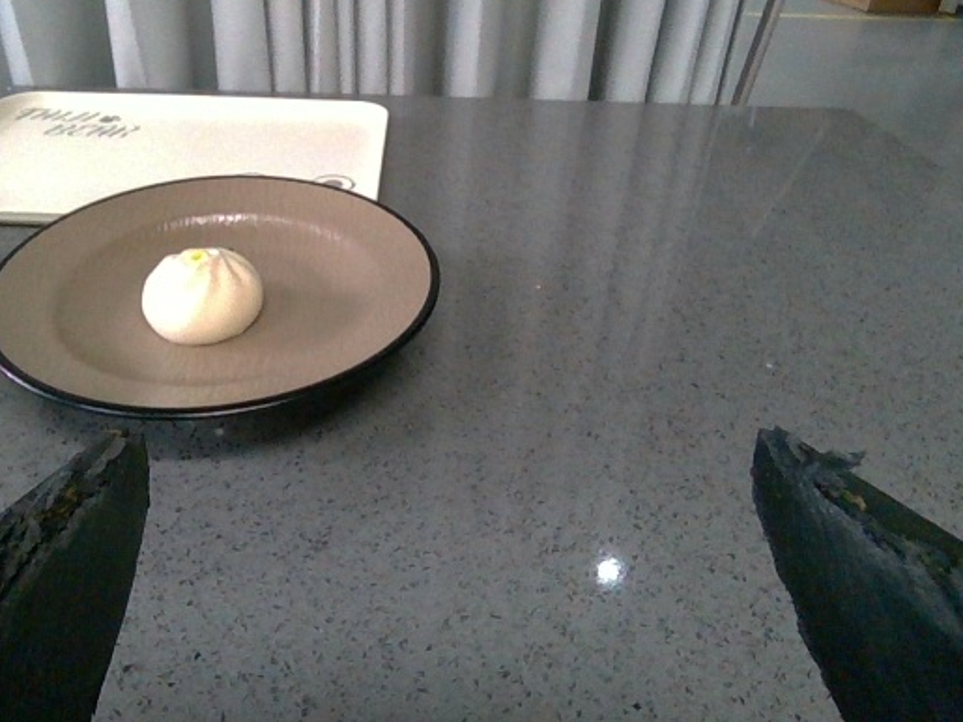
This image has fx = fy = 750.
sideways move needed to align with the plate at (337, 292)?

Probably 2.9 cm to the left.

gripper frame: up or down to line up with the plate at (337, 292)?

It's down.

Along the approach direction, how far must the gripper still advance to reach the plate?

About 26.3 cm, forward only.

